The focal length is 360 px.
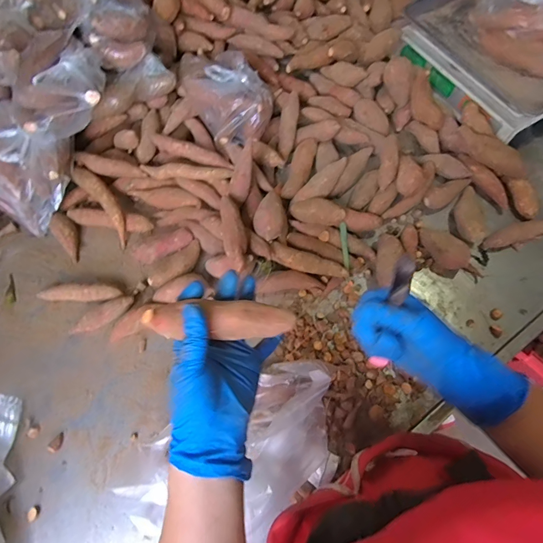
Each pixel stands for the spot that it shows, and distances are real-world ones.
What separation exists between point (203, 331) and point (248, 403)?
73 mm

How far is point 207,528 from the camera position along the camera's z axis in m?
0.266

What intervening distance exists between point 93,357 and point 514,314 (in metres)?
0.646

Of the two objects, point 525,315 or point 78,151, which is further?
point 78,151

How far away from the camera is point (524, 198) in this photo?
608 mm

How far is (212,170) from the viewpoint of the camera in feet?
2.043

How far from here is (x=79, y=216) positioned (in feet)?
2.069

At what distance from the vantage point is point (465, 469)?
0.338 m

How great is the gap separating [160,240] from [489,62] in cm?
65.0

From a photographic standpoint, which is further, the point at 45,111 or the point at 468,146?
the point at 468,146

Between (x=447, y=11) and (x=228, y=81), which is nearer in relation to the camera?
(x=228, y=81)

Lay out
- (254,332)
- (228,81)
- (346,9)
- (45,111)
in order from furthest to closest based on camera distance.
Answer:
1. (346,9)
2. (228,81)
3. (45,111)
4. (254,332)

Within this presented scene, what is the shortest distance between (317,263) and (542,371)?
825 millimetres

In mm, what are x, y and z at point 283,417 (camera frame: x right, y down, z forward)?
(14, 182, 452)

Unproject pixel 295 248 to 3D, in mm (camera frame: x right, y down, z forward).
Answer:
(38, -38, 583)

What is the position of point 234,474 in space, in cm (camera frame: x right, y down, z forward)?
(-2.9, 15.8, 28.2)

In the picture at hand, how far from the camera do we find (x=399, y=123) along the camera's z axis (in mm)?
704

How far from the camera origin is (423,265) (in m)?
0.589

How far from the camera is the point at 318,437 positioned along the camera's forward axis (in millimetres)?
443

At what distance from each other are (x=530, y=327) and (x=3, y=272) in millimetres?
861

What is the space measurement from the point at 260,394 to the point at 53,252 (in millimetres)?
448

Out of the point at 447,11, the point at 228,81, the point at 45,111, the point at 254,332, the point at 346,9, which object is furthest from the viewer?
the point at 346,9

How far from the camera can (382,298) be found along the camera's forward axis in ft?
1.106
